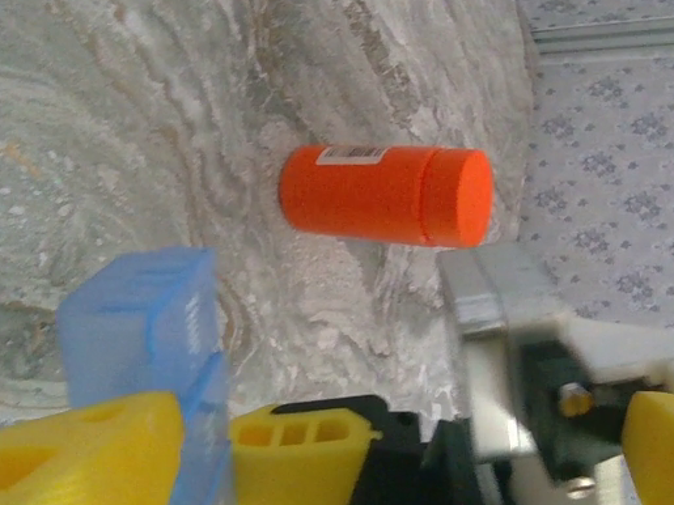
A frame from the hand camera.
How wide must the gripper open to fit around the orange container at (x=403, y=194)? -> I'd estimate 49 mm.
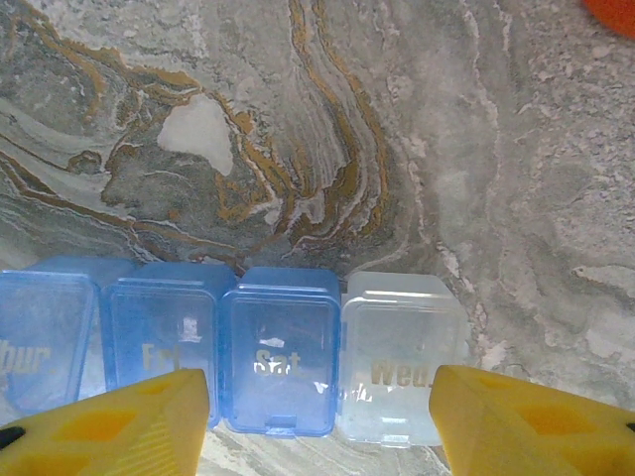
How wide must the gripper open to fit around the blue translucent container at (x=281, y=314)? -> I'd estimate 27 mm.
